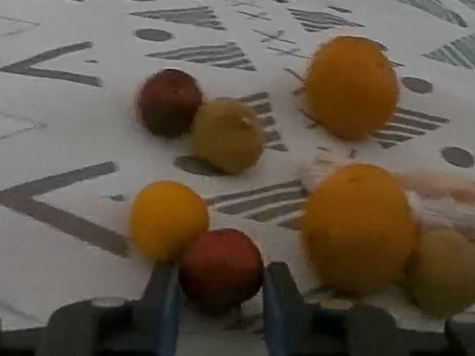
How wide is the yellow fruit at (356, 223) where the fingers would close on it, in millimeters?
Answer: Around 34 millimeters, I'd say.
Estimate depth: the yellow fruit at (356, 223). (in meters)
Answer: Maybe 0.171 meters.
